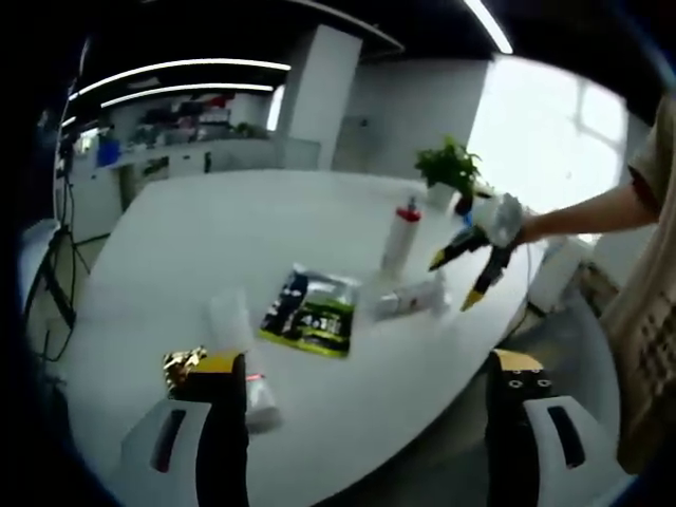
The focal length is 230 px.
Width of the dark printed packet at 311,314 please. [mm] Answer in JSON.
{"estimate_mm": 111}

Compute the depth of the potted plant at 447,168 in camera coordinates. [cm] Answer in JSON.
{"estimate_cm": 96}

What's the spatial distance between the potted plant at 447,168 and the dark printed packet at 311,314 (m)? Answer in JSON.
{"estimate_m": 0.97}

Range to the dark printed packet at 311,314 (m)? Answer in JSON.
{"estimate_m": 0.29}

